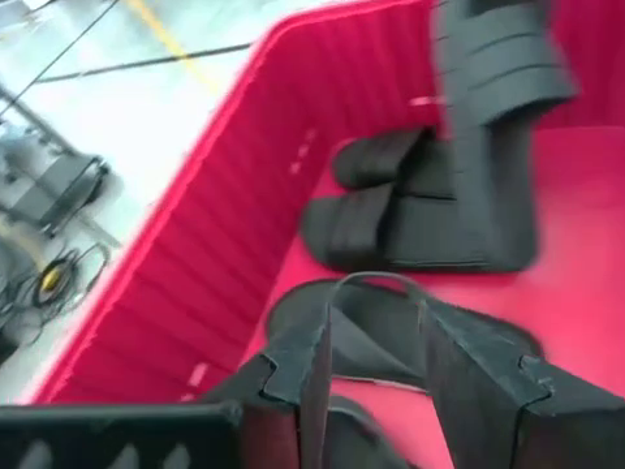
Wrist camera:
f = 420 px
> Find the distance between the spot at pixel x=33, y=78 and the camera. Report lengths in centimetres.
424.3 centimetres or so.
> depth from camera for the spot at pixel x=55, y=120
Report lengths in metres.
Somewhere near 3.454 metres.
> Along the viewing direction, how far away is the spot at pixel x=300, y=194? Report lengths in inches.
That's 23.1 inches.
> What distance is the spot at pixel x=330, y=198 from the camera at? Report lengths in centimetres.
I'd estimate 54.1 centimetres.
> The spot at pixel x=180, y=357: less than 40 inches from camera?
yes
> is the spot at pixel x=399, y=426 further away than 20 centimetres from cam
yes
